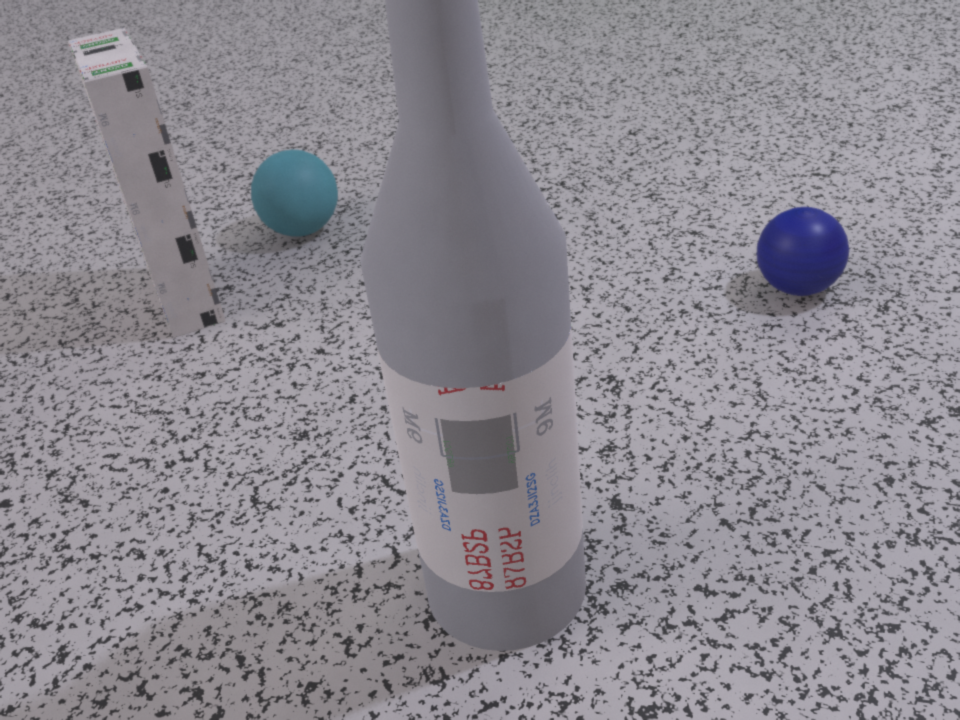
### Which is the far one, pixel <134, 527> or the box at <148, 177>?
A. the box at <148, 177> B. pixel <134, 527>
A

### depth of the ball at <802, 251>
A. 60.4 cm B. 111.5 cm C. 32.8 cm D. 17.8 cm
A

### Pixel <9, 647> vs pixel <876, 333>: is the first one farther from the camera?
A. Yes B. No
B

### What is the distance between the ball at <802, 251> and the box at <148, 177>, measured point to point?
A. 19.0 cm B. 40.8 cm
B

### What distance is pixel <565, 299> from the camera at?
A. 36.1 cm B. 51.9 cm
A

